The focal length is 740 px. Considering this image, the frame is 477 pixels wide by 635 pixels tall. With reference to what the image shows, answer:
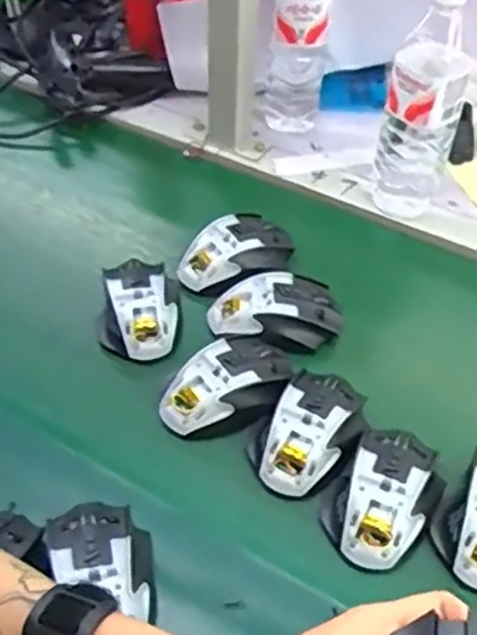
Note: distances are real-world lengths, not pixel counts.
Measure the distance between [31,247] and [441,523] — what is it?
0.477 m

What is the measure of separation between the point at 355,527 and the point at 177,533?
128 millimetres

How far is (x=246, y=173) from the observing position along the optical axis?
86.1 cm

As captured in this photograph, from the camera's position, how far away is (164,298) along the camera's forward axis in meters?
0.664

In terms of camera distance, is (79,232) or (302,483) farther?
(79,232)

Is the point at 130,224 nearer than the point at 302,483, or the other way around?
the point at 302,483

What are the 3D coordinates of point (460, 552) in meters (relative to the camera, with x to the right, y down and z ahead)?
(0.156, 0.165, 0.510)

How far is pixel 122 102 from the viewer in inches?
37.79

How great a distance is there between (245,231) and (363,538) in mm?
326

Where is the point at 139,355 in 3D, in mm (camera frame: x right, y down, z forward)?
(-87, 34, 644)

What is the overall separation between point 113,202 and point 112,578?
1.488 feet

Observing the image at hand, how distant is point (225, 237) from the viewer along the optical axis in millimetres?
718

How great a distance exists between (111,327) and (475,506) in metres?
0.346

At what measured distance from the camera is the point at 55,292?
2.305ft

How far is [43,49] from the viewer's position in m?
0.915

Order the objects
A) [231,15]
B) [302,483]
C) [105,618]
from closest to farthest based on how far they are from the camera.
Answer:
[105,618] → [302,483] → [231,15]

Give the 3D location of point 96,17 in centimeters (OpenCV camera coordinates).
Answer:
(-20.0, -41.7, 107.2)

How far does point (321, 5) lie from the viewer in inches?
31.48

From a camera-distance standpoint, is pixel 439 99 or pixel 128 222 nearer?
pixel 439 99

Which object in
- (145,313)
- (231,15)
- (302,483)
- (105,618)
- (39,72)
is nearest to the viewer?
(105,618)

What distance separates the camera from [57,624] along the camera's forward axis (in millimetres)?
328

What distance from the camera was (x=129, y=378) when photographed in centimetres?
64.0

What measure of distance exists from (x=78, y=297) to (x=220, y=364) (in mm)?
177
